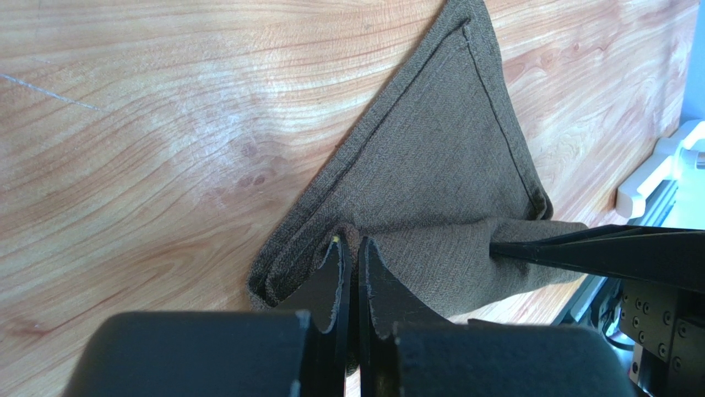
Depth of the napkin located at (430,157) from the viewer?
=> 185 mm
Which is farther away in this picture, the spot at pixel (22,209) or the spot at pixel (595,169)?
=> the spot at pixel (595,169)
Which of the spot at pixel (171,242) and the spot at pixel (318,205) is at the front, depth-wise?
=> the spot at pixel (171,242)
